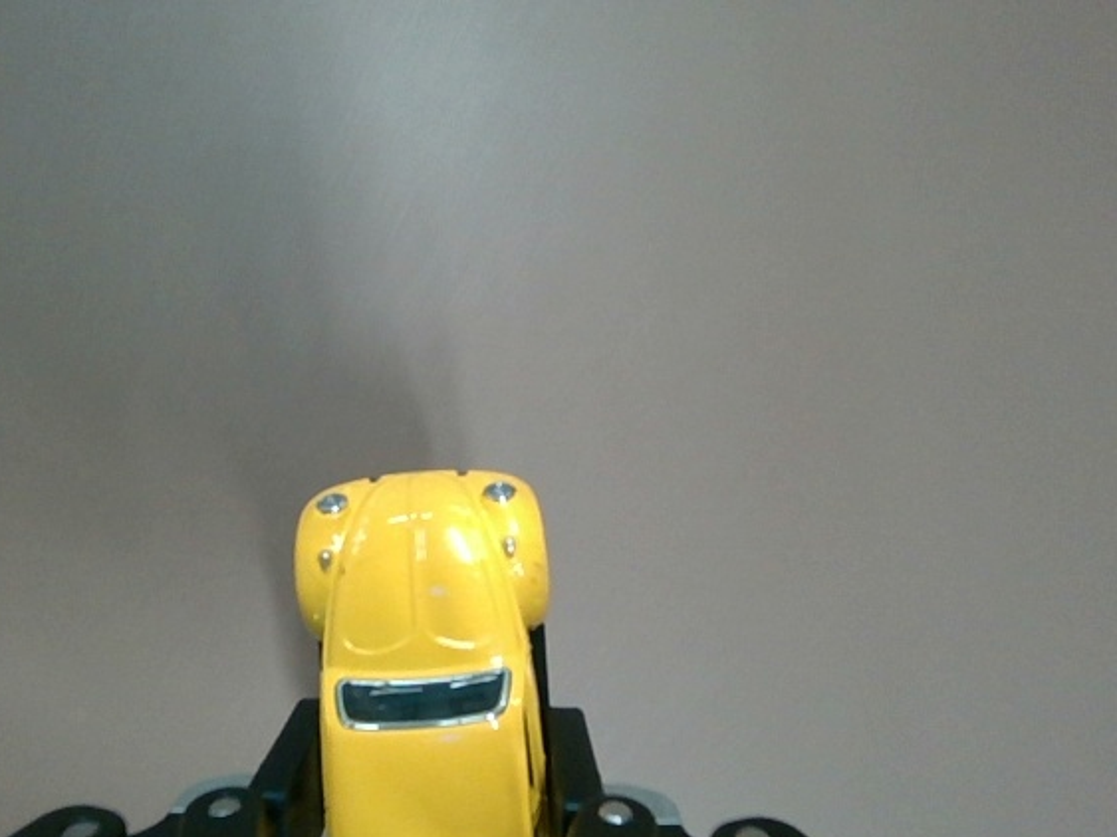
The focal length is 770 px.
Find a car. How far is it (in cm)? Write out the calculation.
Position in the image: (423, 695)
Endpoints: (321, 713), (540, 708)
Apparent size = √((540 − 321)² + (713 − 708)²) = 219 px
Actual size ≈ 3.8 cm
Distance from the camera = focal length × actual size ÷ apparent size = 770 × 3.8 ÷ 219 = 13.4 cm
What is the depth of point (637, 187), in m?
0.26
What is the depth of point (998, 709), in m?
0.27
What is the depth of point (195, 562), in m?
0.23
